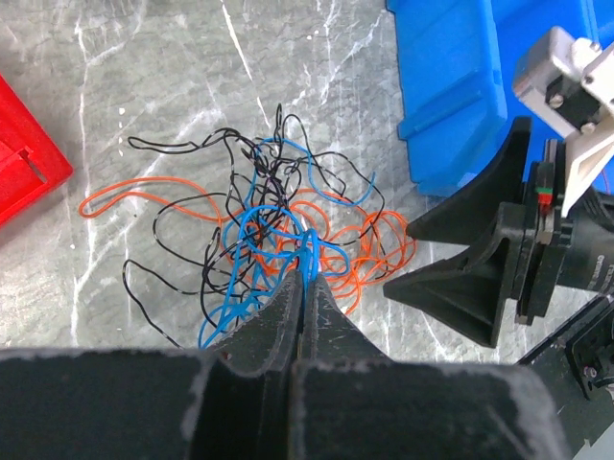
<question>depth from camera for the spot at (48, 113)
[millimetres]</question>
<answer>Roughly 263 millimetres.</answer>
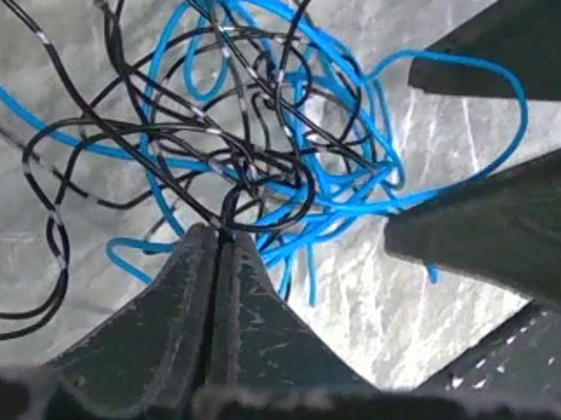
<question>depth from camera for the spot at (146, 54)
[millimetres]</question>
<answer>Roughly 207 millimetres.</answer>
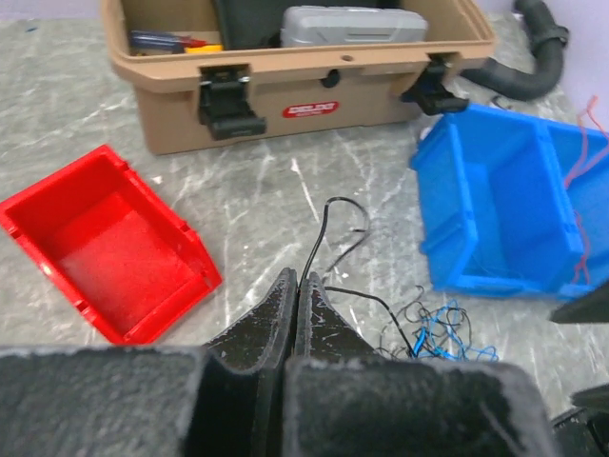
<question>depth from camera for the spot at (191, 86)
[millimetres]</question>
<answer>Roughly 377 millimetres.</answer>
